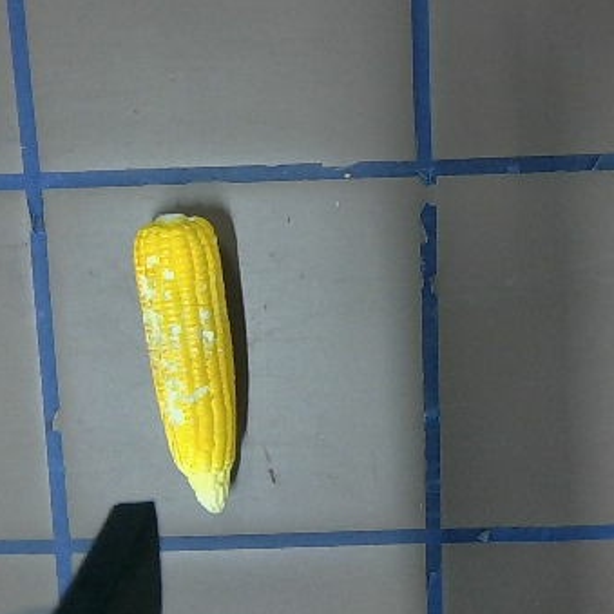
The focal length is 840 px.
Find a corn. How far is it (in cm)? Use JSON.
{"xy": [176, 249], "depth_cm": 47.4}
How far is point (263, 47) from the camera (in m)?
0.50
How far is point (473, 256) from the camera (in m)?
0.52
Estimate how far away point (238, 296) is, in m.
0.52
